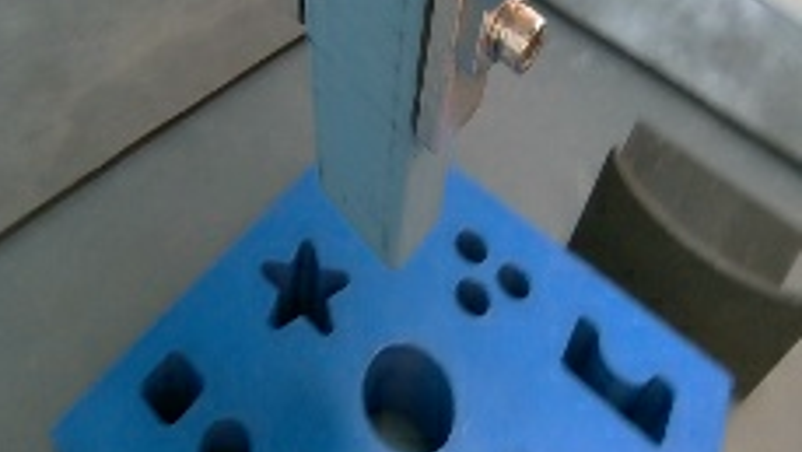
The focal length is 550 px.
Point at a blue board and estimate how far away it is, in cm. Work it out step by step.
Position in the image: (481, 422)
Endpoints: (92, 388), (726, 388)
Size in pixels = 726 − 92 = 634 px
Actual size ≈ 30.1 cm
Distance = focal length × actual size ÷ size in pixels = 550 × 30.1 ÷ 634 = 26.1 cm
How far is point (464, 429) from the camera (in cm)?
24.3
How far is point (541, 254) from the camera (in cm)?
30.7
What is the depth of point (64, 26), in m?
0.355
